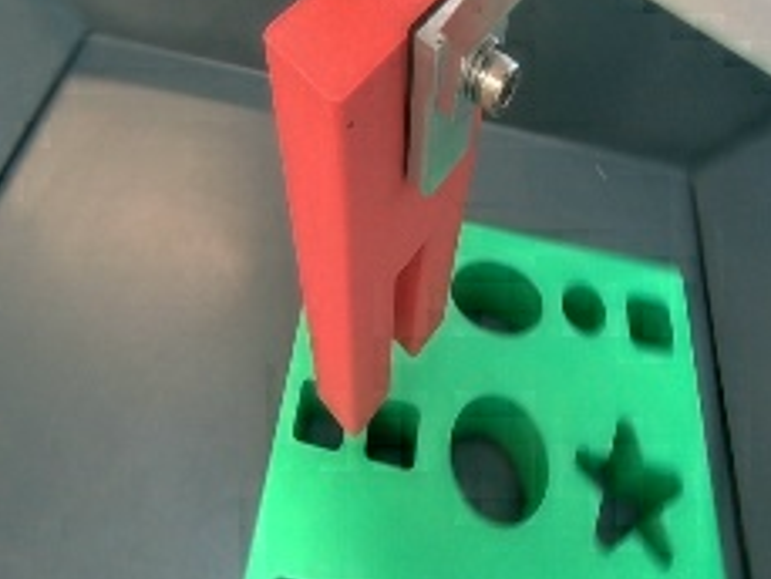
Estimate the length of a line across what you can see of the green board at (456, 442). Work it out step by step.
Actual size: about 23.1 cm
Edges: (274, 442), (701, 442)
Size in the image = 701 - 274 = 427 px
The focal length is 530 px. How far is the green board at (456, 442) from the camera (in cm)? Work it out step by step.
Depth = focal length * actual size / size in the image = 530 * 23.1 / 427 = 28.7 cm
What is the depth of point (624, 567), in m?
0.256
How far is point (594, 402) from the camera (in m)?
0.292
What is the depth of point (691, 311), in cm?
37.5
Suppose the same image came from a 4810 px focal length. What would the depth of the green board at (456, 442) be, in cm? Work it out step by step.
Depth = focal length * actual size / size in the image = 4810 * 23.1 / 427 = 260.2 cm
